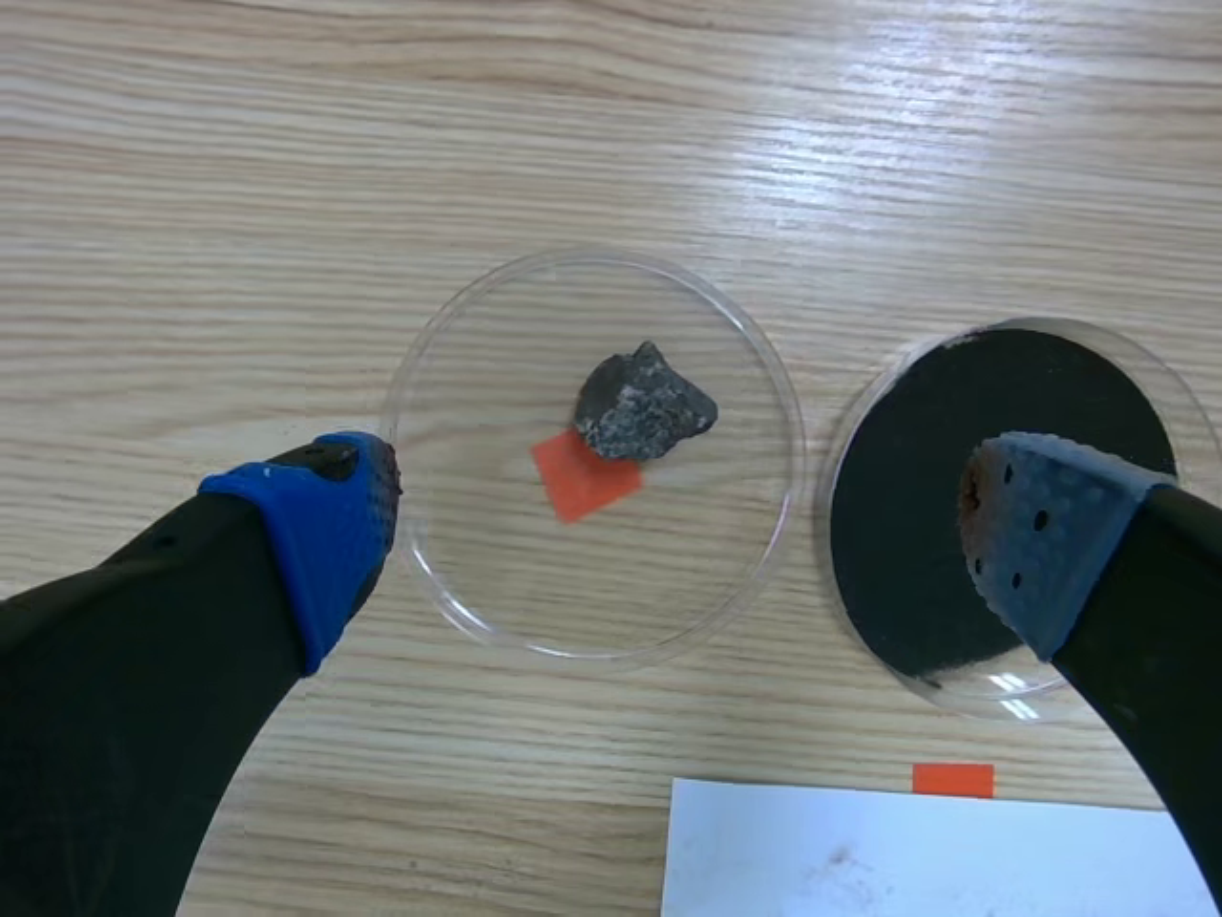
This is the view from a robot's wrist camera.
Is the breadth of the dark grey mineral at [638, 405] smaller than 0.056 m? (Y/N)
Y
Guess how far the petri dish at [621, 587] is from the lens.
That's 17.8 cm.
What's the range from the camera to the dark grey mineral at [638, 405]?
Estimated at 16.8 cm.
